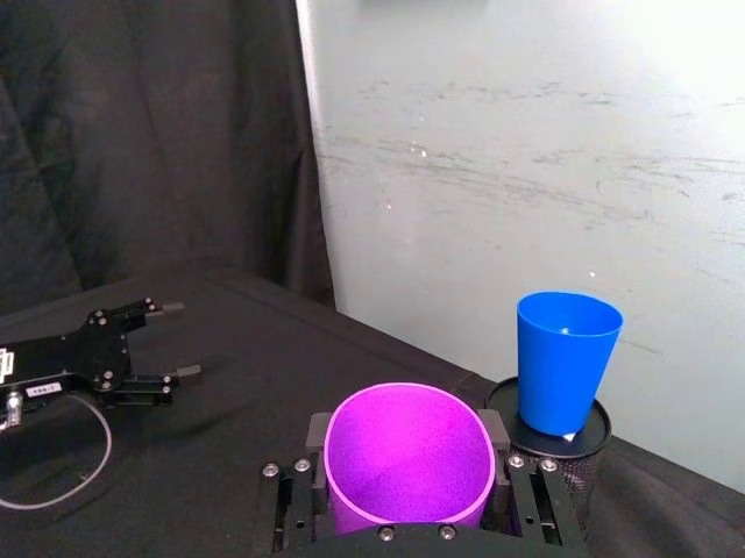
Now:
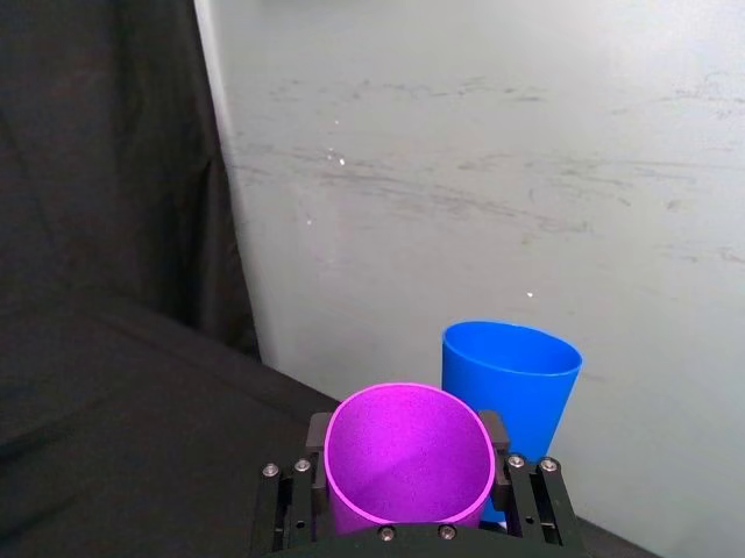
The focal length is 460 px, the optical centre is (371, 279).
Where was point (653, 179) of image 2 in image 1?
[711, 174]
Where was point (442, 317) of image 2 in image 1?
[511, 291]
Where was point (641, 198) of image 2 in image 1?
[700, 190]
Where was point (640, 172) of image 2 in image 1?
[700, 168]
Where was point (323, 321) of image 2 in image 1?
[396, 295]
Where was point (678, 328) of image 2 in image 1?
[728, 306]
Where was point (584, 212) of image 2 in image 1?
[646, 202]
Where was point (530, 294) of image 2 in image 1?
[592, 274]
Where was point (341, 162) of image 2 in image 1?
[423, 154]
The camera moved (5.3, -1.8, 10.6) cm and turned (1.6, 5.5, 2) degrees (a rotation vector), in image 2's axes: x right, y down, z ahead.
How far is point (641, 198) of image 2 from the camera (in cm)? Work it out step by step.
Same point in image 1: (700, 190)
Lens distortion: small
Corrected for the turn = (700, 190) rotated by (-1.6, -5.5, -2) degrees = (633, 198)
Disparity in x = 633 − 641 = -8 px, too small to triangulate
Depth by eye ≈ 47.2 cm
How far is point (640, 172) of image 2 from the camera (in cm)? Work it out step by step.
Same point in image 1: (700, 168)
Lens distortion: small
Corrected for the turn = (700, 168) rotated by (-1.6, -5.5, -2) degrees = (632, 178)
Disparity in x = 632 − 640 = -8 px, too small to triangulate
Depth by eye ≈ 46.6 cm
